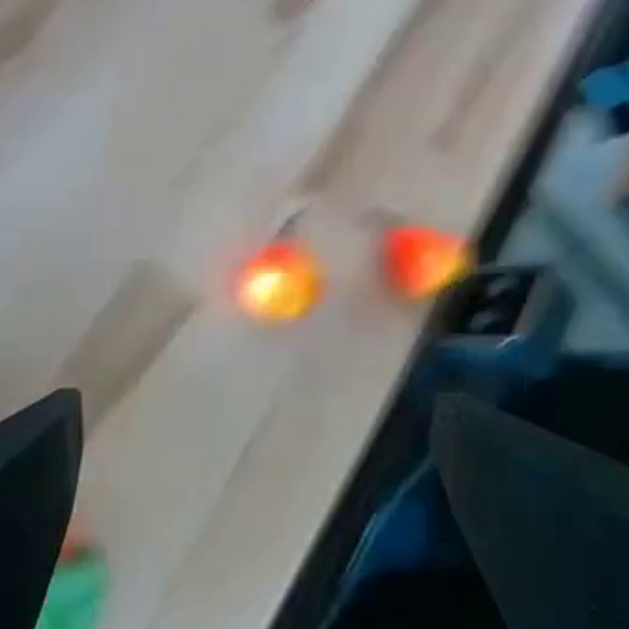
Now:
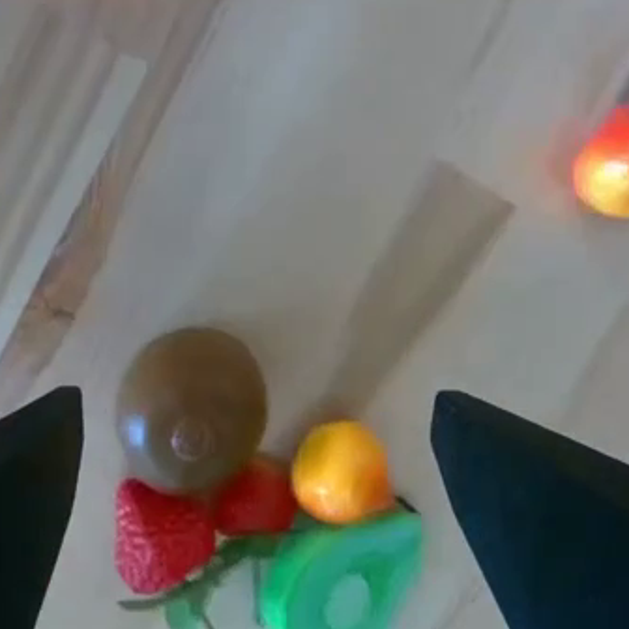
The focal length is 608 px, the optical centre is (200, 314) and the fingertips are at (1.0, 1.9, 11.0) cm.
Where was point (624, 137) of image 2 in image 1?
[272, 261]
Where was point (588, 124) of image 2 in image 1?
[253, 249]
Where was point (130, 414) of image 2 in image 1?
out of view
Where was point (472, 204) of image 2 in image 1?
[163, 300]
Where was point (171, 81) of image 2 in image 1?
out of view
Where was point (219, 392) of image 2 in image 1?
out of view
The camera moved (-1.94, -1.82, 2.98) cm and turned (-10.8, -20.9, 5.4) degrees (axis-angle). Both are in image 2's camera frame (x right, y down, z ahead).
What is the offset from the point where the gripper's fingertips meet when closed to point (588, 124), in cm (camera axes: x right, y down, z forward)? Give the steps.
Match in image 1: (253, 249)
Lens distortion: small
Corrected for the turn = (253, 249) rotated by (10.8, 20.9, -5.4) degrees = (489, 97)
Disparity in x = 489 - 588 = -99 px
Pixels from centre = 489 - 200 = 289 px
Depth = (focal length * move right - pixels from centre * move ahead) / disparity = (608 * (-1.94) - 289 * 2.98) / (-99) = (-1179.52 - 861.22) / (-99) = -2040.74 / (-99) = 20.6 cm
Right of the camera ~ 13.3 cm
Down from the camera ~ -6.5 cm
Offset = (right, down, depth) - fingertips = (13.3, -6.5, 20.6) - (1.0, 1.9, 11.0) = (12.3, -8.4, 9.6) cm
If I closed now, would that point be between the fingertips? no
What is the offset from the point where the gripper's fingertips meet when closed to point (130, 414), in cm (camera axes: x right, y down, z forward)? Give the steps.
Match in image 1: out of view, so can't triangulate
Depth ~ 18.2 cm
Right of the camera = (x - centre x) * depth / focal length = (130 - 200) * 18.2 / 608 = -2.1 cm
Down from the camera = (y - centre y) * depth / focal length = (414 - 314) * 18.2 / 608 = 3.0 cm
Offset = (right, down, depth) - fingertips = (-2.1, 3.0, 18.2) - (1.0, 1.9, 11.0) = (-3.1, 1.1, 7.2) cm
If I closed now, would that point be between the fingertips? no
